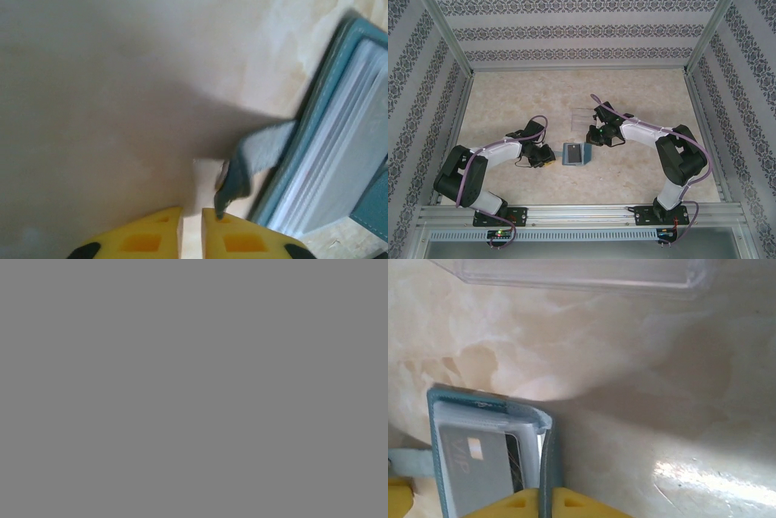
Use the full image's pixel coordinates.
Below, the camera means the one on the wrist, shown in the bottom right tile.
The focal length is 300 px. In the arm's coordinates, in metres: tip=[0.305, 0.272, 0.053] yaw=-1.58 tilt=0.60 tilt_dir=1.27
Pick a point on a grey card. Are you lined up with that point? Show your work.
Grey card: at (472, 468)
Where the gripper would land if lowered vertically: (600, 449)
Offset right in the picture ≈ -0.067 m
Offset up in the picture ≈ -0.025 m
Picture right, in the arm's axes = (cos(yaw), sin(yaw)) = (cos(-1.58), sin(-1.58)) = (-0.009, -1.000)
Picture up, in the arm's axes = (-sin(yaw), cos(yaw)) = (1.000, -0.009)
Move = offset right * picture right + offset up * picture up = -0.067 * (-0.009, -1.000) + (-0.025) * (1.000, -0.009) = (-0.024, 0.067) m
Target = tip + move = (0.305, 0.272) + (-0.024, 0.067) = (0.281, 0.339) m
Distance to move = sqrt((-0.024)^2 + 0.067^2) = 0.071 m
Lined up (within 0.02 m)? 0.071 >= 0.02, so no
